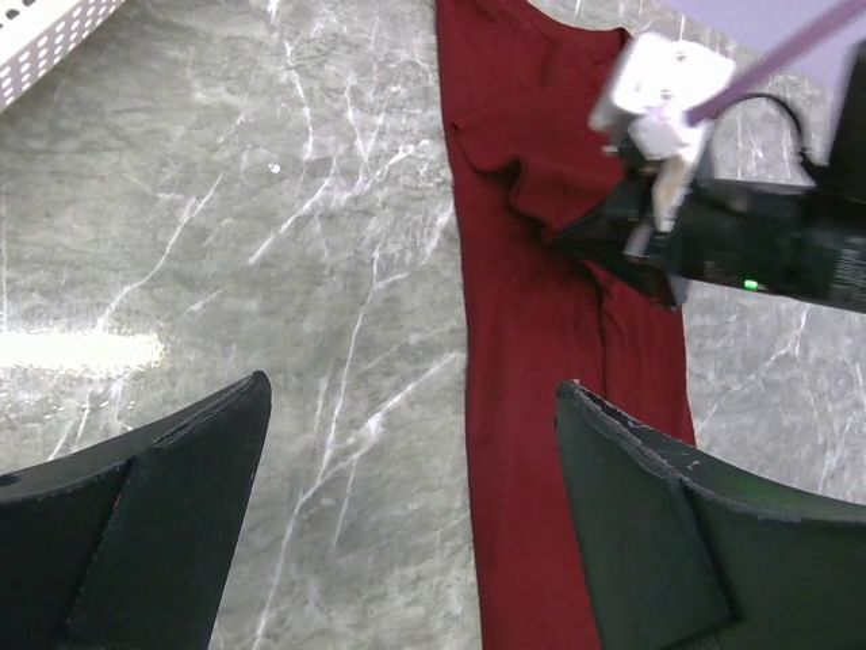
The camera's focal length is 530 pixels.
Pushing the white basket seen at <41, 30> to the cloth seen at <551, 318> moves it, in depth from the camera, farther
With respect to the white basket seen at <41, 30>, the cloth seen at <551, 318> is positioned to the right in the frame.
The cloth seen at <551, 318> is the target; the vertical direction the white basket seen at <41, 30> needs to travel in the image is down.
